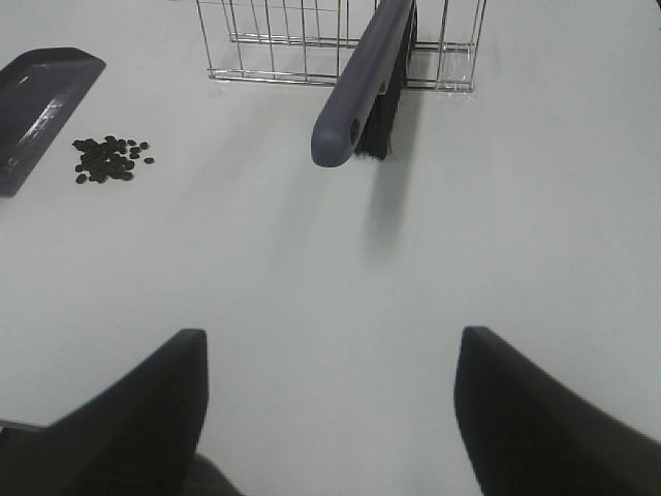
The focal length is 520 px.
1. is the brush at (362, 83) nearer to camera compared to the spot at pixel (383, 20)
Yes
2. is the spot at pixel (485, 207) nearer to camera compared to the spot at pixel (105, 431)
No
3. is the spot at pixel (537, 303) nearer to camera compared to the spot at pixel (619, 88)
Yes
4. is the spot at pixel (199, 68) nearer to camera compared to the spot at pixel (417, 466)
No
